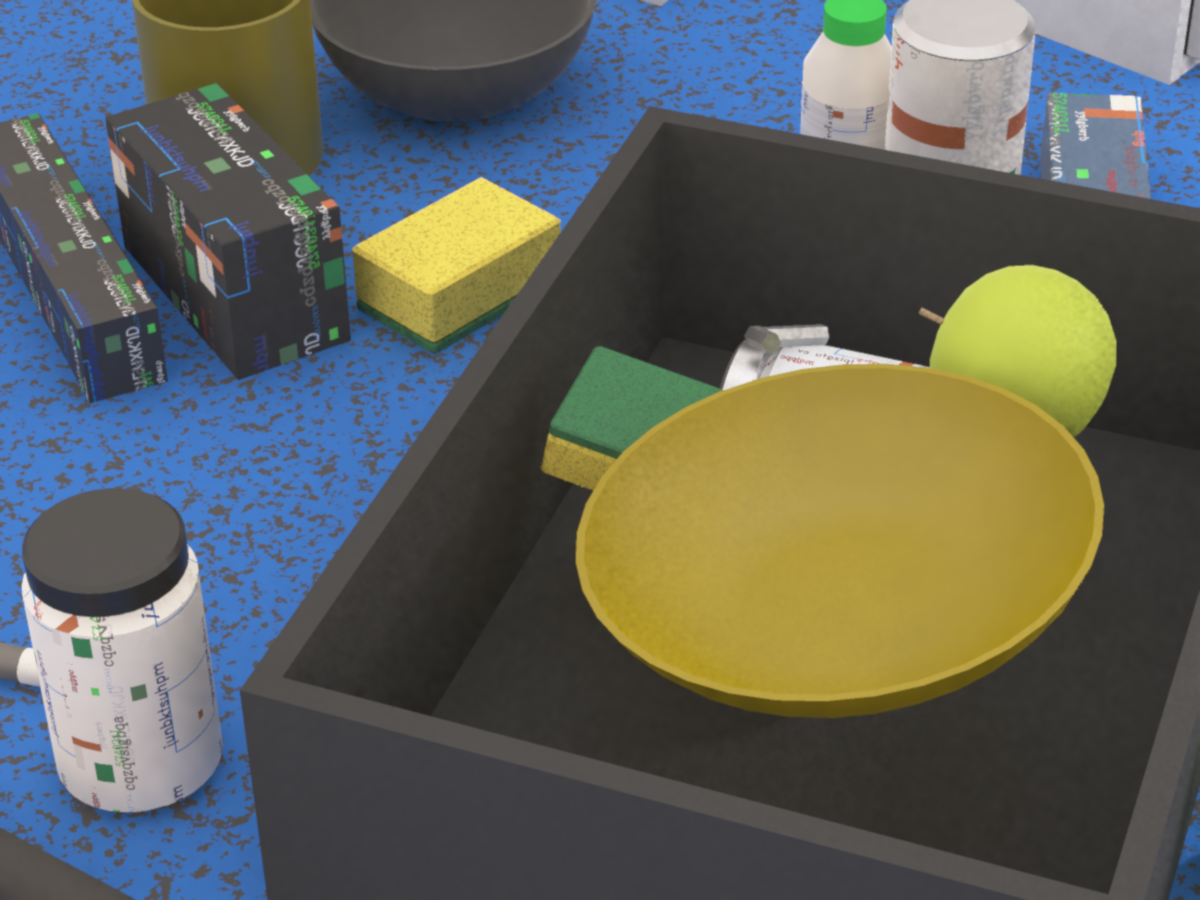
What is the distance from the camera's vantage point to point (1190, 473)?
3.725ft

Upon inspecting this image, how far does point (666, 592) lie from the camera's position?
0.957m

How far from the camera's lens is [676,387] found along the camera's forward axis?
40.82 inches

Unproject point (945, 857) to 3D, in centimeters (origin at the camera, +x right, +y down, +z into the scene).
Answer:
(10.7, 12.6, 80.3)

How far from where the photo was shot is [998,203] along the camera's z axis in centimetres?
111.0

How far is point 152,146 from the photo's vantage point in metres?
1.219

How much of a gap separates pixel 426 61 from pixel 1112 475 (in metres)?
0.483

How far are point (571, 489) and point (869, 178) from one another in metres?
0.187

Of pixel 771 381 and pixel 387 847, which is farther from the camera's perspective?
pixel 771 381

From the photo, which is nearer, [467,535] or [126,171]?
[467,535]

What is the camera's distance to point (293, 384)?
1.198 metres

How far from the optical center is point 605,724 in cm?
101.7

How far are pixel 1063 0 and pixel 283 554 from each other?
580 millimetres

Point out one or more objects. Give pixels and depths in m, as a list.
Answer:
- bowl (451, 46): 1.432 m
- box (230, 229): 1.163 m

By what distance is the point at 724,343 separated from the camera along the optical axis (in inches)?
47.57

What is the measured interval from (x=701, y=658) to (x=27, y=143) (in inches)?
20.78

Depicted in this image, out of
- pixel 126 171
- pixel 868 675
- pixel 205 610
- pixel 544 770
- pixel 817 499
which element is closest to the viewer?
pixel 544 770

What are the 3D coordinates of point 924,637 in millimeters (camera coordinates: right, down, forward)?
(116, 67, 929)
